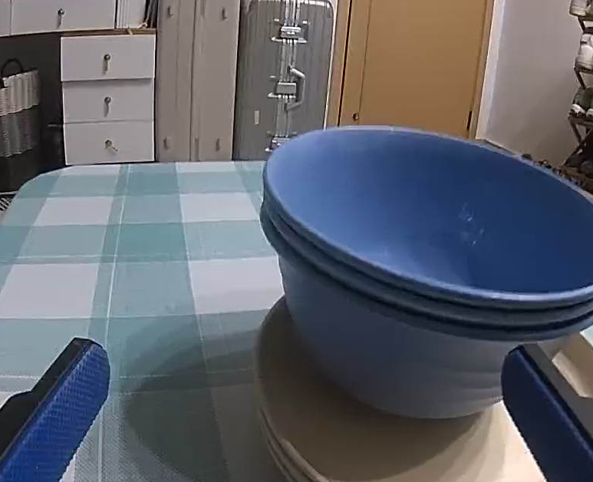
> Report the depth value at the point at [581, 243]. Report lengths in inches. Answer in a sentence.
In this image, the depth of the point at [581, 243] is roughly 8.1 in.
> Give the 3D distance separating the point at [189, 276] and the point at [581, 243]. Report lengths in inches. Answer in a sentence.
Measured point to point, the point at [189, 276] and the point at [581, 243] are 10.6 in apart.
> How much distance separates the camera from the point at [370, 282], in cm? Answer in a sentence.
The distance between the lens and the point at [370, 282] is 14.3 cm.
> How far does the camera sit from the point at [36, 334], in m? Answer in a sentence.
The point at [36, 334] is at a depth of 0.269 m.
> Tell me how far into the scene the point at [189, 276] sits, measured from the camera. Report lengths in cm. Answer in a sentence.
Relative to the camera, the point at [189, 276] sits at a depth of 35.5 cm.
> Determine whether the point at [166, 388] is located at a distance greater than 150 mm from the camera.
yep
